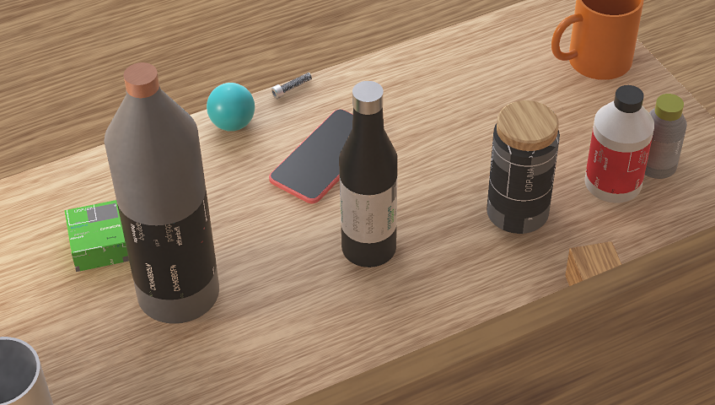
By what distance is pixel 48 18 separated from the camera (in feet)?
10.121

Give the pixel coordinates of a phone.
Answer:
[314,160]

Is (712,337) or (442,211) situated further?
(442,211)

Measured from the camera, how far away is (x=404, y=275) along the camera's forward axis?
4.785 feet

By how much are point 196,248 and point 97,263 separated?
0.549ft

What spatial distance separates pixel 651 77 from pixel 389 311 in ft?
1.593

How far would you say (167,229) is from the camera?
1310 mm

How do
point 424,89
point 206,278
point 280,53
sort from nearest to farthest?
point 206,278, point 424,89, point 280,53

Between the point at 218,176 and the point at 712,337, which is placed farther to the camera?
the point at 218,176

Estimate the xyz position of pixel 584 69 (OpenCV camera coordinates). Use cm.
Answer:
(27.8, -16.2, 166.1)

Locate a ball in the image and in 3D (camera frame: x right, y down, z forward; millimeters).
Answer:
(230, 106), at (-147, -111, 1569)

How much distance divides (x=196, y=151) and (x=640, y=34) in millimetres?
1944

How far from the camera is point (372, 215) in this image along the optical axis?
1405 mm

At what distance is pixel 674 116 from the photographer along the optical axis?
1.488 meters

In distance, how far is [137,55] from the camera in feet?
9.829

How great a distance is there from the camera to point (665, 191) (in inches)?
60.48

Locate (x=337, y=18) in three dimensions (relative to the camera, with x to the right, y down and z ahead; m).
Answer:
(-0.045, -0.417, 3.073)

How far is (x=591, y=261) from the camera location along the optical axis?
1.409m

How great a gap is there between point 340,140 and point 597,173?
300mm
